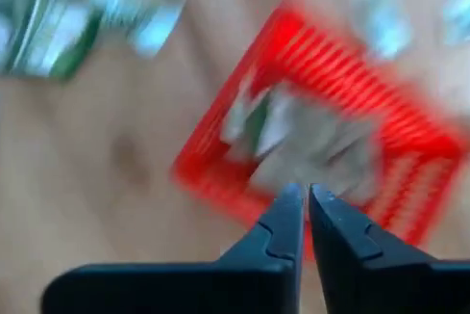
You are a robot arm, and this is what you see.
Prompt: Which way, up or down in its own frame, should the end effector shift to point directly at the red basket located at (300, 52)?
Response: Up

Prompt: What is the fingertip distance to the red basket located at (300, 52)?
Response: Approx. 11.6 cm

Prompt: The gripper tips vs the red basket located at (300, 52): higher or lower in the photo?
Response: Lower

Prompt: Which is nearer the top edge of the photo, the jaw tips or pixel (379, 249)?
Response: The jaw tips

